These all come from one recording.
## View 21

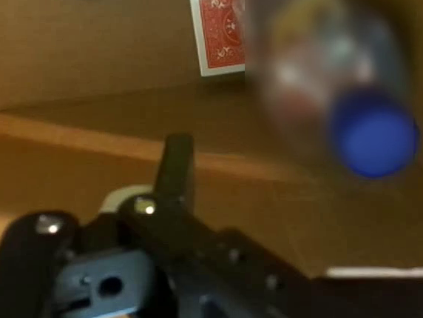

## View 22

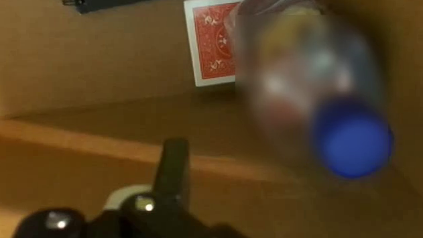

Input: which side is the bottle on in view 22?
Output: Right.
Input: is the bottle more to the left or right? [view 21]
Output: Right.
